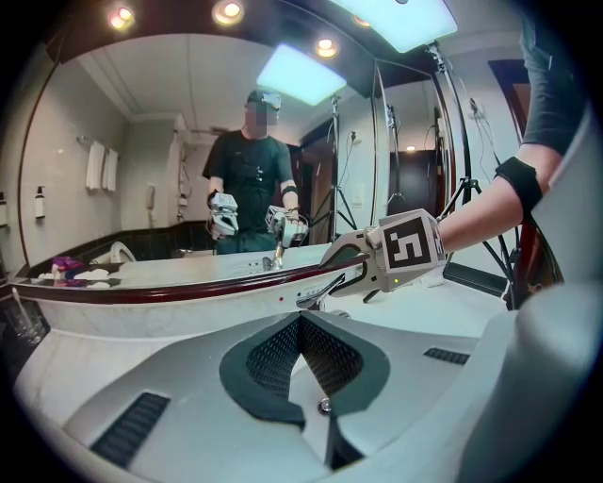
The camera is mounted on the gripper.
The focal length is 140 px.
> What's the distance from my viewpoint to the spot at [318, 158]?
It's about 165.1cm away.
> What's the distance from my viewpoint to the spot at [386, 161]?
It's about 76.9cm away.
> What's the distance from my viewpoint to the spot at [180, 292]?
It's about 22.5cm away.
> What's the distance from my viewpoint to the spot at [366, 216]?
It's about 93.9cm away.
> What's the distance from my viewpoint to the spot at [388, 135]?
It's about 71.3cm away.
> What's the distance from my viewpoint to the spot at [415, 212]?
It's about 13.2cm away.
